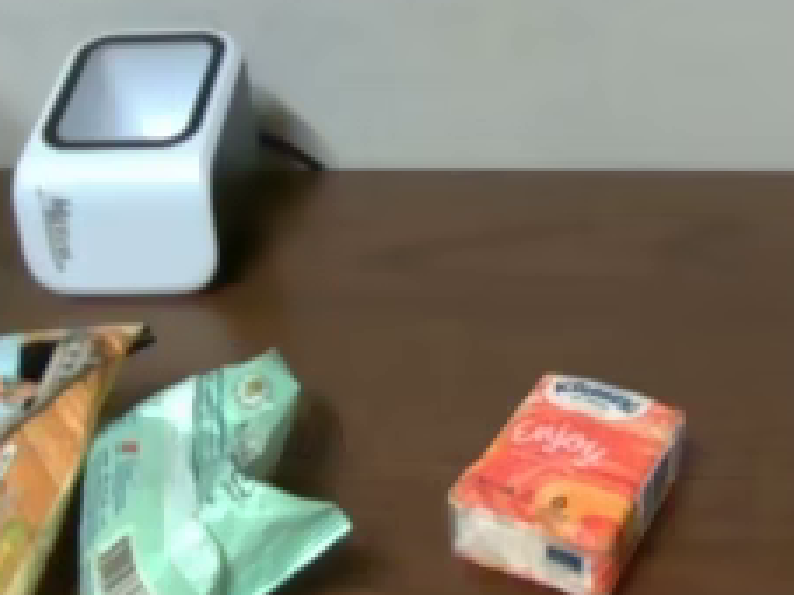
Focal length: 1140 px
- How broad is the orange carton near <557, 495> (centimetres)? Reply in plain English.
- The orange carton near <557, 495> has a width of 5.3 cm.
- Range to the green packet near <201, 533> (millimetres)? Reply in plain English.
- The distance between the lens and the green packet near <201, 533> is 311 mm.
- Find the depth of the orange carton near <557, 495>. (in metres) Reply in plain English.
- From the lens, the orange carton near <557, 495> is about 0.330 m away.
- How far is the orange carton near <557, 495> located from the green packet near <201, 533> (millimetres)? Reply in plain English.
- Between the orange carton near <557, 495> and the green packet near <201, 533>, the distance is 100 mm.
